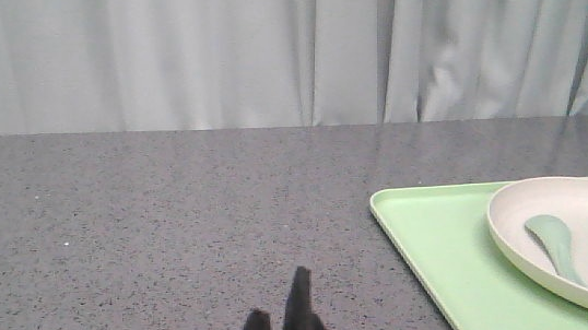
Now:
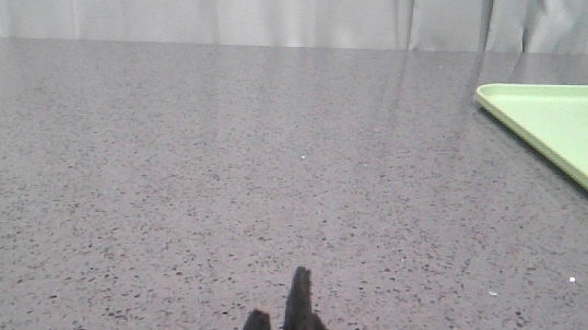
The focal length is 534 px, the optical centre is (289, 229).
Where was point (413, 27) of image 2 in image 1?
[315, 105]
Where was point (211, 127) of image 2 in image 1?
[116, 273]
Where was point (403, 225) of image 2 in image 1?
out of view
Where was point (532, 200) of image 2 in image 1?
out of view
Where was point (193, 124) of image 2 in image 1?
[98, 270]
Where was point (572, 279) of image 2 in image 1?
out of view
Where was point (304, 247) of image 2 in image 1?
out of view
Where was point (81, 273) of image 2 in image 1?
out of view
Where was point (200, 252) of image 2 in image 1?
out of view
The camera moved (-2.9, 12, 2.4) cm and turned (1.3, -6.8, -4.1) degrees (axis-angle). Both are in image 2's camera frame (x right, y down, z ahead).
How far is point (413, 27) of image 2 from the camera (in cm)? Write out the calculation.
Match in image 1: (315, 105)
Lens distortion: small
Corrected for the turn = (315, 105) rotated by (-1.3, 6.8, 4.1) degrees = (387, 121)
Parallax in y = 121 − 27 = 94 px
Pixels from centre = 121 − 229 = -108 px
Depth = (focal length × move down − pixels from centre × move ahead) ÷ parallax = (534 × 12 − (-108) × 2.4) ÷ 94 = (6408 − (-259.2)) ÷ 94 = 6667.2 ÷ 94 = 70.9 cm
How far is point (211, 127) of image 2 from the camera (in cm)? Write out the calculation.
Match in image 1: (116, 273)
Lens distortion: small
Corrected for the turn = (116, 273) rotated by (-1.3, 6.8, 4.1) degrees = (180, 274)
Parallax in y = 274 − 127 = 147 px
Pixels from centre = 274 − 229 = 45 px
Depth = (focal length × move down − pixels from centre × move ahead) ÷ parallax = (534 × 12 − 45 × 2.4) ÷ 147 = (6408 − 108) ÷ 147 = 6300 ÷ 147 = 42.9 cm
